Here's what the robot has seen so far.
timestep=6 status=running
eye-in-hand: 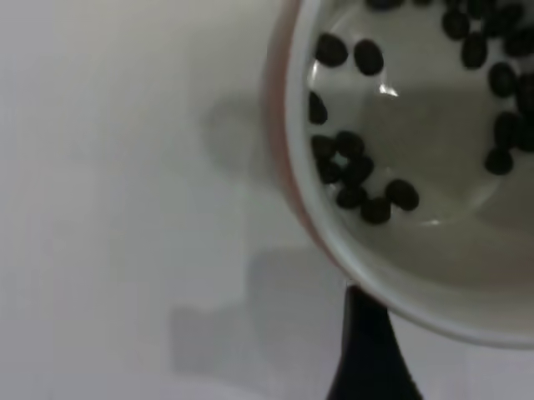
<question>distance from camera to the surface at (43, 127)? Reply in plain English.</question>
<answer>Roughly 19.2 centimetres.</answer>
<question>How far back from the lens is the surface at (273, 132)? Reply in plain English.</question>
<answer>18.4 centimetres or so.</answer>
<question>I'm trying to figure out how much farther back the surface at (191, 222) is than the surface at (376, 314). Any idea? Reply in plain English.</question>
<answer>About 7.9 centimetres further away.</answer>
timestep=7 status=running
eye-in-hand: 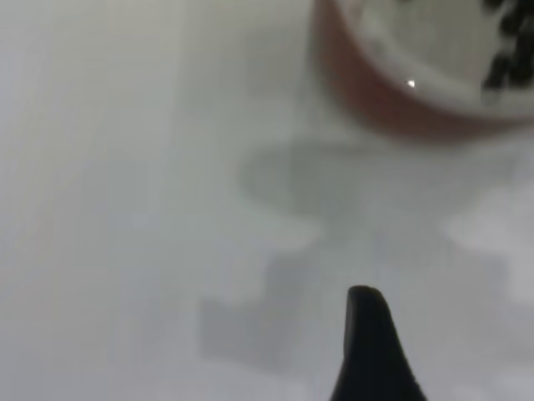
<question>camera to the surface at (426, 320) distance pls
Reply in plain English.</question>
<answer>The depth is 22.6 centimetres.</answer>
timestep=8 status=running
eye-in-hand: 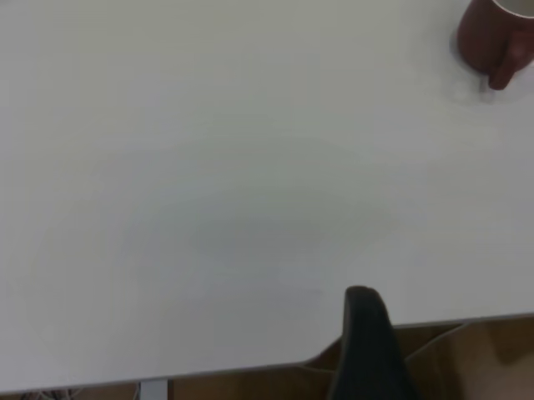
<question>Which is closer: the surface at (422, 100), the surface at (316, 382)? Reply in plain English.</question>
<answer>That's the surface at (422, 100).</answer>
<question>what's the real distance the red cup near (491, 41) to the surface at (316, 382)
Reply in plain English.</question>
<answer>The distance is about 78.4 centimetres.</answer>
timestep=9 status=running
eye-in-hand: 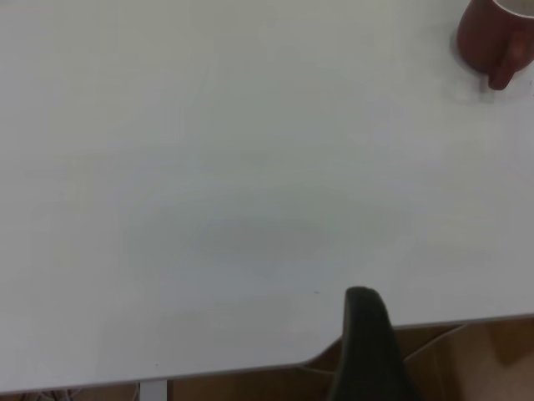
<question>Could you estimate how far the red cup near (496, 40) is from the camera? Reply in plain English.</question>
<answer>I'd estimate 53.5 centimetres.</answer>
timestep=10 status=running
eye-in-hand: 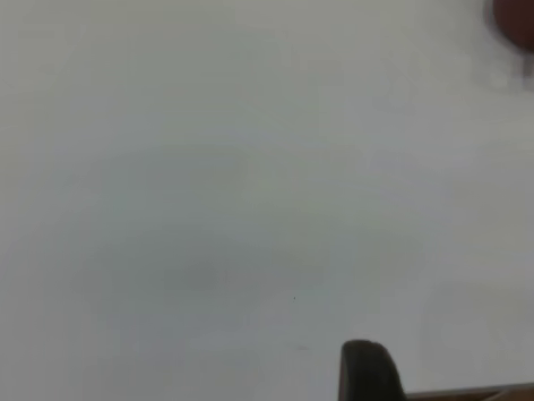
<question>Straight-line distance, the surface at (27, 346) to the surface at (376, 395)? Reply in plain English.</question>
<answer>40.6 centimetres</answer>
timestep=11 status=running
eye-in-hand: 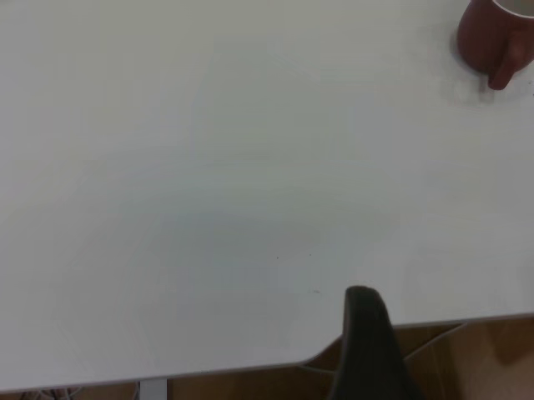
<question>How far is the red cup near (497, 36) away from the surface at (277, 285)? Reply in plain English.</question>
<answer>Approximately 34.2 centimetres.</answer>
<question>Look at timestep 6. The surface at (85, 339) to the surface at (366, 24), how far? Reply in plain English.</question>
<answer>Close to 15.8 centimetres.</answer>
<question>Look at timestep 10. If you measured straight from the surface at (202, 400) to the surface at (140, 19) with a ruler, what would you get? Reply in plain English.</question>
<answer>Around 33.2 centimetres.</answer>
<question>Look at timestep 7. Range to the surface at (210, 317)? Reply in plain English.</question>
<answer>It's roughly 23.6 centimetres from the lens.</answer>
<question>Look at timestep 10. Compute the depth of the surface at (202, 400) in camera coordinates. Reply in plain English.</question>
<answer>45.0 centimetres or so.</answer>
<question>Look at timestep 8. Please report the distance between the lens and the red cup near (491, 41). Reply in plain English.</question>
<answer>The camera is 54.2 centimetres from the red cup near (491, 41).</answer>
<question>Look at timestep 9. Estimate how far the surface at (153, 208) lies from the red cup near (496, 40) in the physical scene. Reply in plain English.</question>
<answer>My estimate is 39.2 centimetres.</answer>
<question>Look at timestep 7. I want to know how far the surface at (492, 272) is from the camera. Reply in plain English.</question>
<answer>I'd estimate 22.1 centimetres.</answer>
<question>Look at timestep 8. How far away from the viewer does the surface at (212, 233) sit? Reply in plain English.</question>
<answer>Approximately 49.8 centimetres.</answer>
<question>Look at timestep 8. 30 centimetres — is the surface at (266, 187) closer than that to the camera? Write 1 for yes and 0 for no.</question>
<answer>0</answer>
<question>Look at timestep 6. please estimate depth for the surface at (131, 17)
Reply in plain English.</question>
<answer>Maybe 18.4 centimetres.</answer>
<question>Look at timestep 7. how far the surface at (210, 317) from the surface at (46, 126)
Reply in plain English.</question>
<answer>I'd say 11.9 centimetres.</answer>
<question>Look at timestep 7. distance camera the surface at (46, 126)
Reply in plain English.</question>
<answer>I'd say 24.5 centimetres.</answer>
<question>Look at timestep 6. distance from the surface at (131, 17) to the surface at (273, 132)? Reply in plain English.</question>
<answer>About 6.5 centimetres.</answer>
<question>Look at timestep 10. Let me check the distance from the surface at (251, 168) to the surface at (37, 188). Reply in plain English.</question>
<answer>Roughly 16.3 centimetres in a straight line.</answer>
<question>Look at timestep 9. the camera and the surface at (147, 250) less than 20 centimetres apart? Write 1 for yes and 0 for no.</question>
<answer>0</answer>
